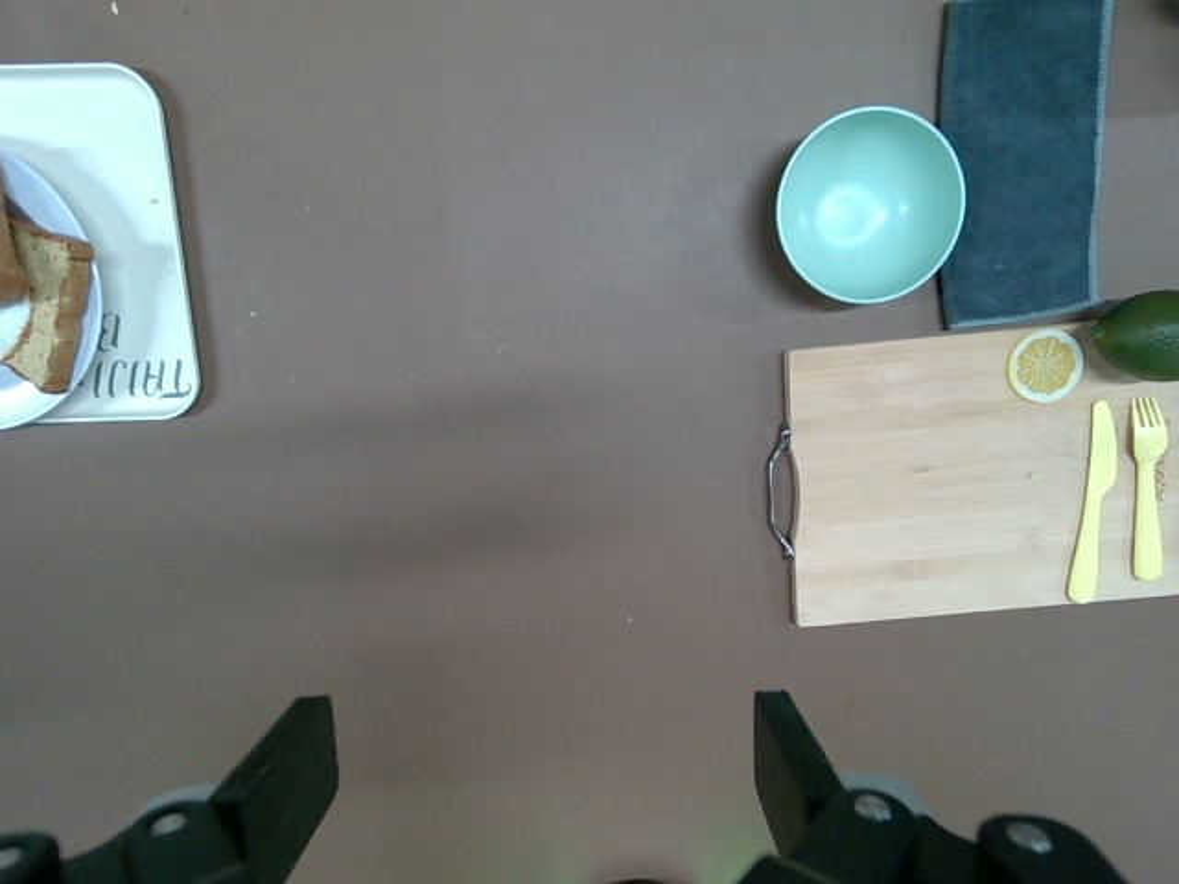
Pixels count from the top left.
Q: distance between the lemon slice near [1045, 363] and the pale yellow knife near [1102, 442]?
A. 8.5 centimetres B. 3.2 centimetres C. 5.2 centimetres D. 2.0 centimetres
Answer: A.
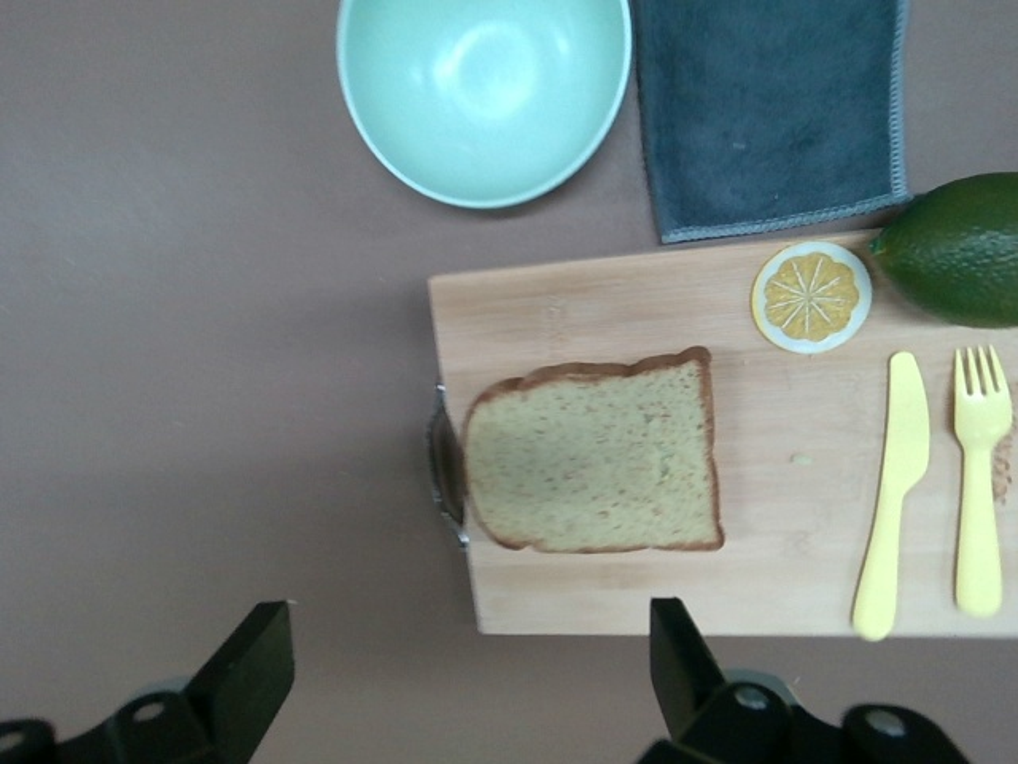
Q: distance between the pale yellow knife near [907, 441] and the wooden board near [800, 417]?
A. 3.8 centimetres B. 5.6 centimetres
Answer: B.
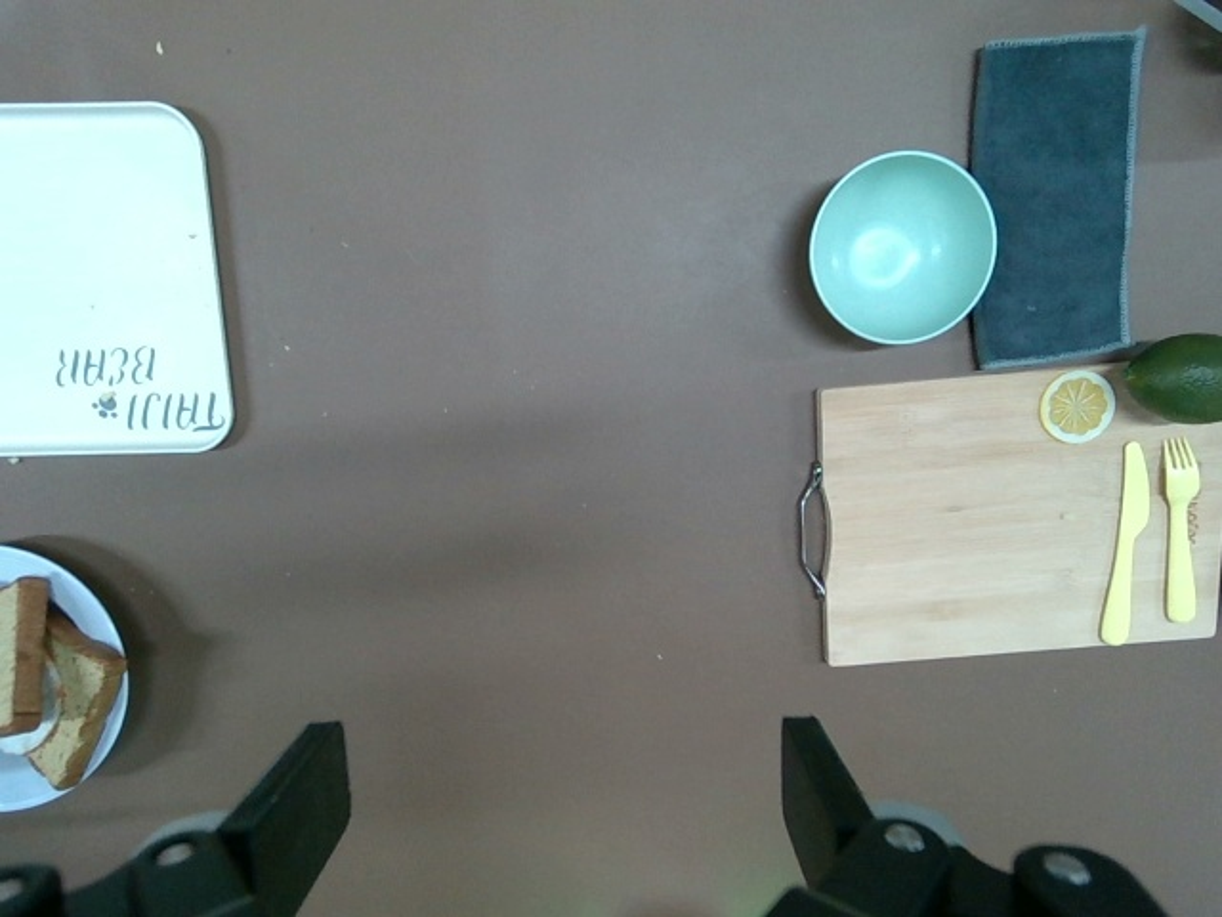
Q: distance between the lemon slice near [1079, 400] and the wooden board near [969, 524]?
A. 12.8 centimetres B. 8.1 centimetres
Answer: A.
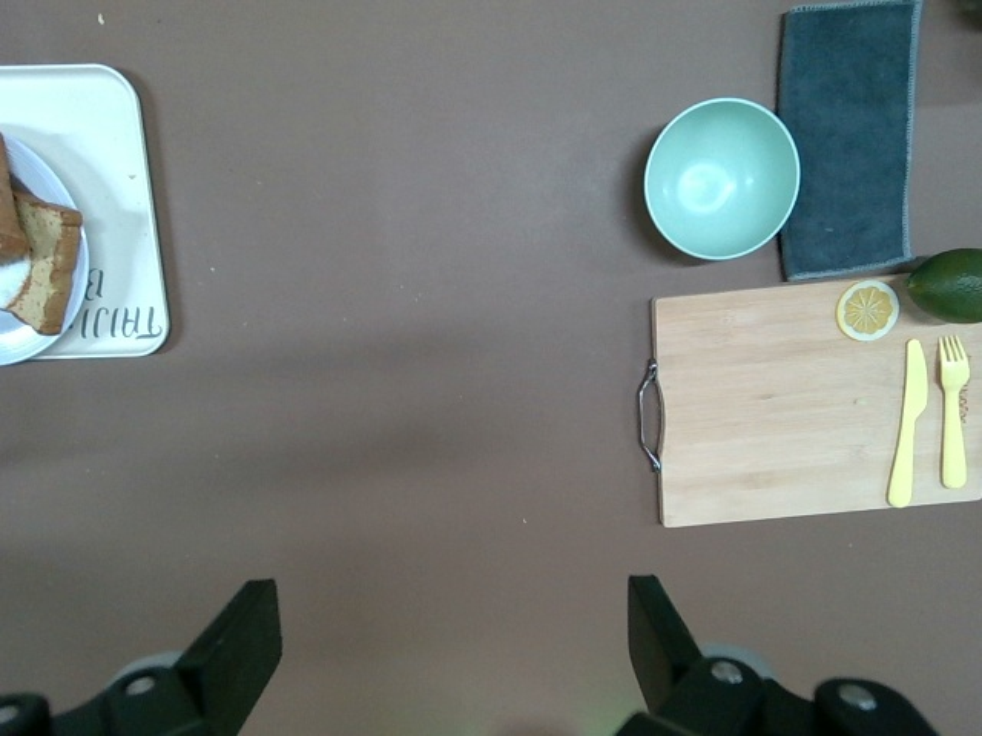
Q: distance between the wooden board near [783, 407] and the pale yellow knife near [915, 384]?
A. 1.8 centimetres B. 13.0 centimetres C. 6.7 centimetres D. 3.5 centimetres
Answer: B.
